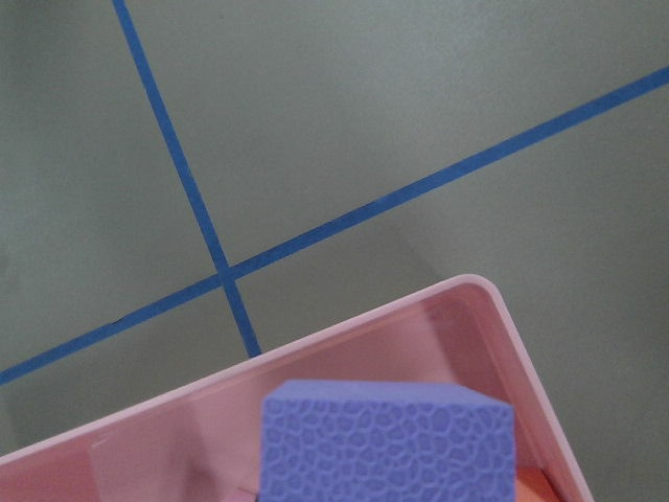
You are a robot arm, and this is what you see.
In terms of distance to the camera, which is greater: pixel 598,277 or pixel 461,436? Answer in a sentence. Pixel 598,277 is deeper.
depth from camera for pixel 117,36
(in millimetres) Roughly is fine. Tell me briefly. Depth: 387 millimeters.
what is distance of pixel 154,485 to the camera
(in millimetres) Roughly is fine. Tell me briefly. Looks like 344 millimeters.
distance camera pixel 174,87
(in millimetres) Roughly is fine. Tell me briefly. Roughly 373 millimeters from the viewpoint.
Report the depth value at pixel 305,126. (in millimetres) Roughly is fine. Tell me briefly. Approximately 348 millimeters.
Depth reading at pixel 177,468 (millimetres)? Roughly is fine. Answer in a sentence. It's roughly 342 millimeters from the lens.
